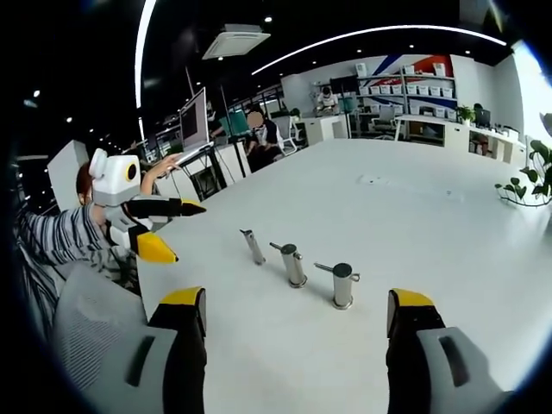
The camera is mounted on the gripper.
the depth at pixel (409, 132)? Approximately 3.47 m.
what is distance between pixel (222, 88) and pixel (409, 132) About 4.21 m apart.
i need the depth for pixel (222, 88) I'd say 1.62 m.
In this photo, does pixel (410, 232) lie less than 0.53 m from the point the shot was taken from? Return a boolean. true
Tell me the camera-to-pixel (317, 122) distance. Maybe 3.26 m.
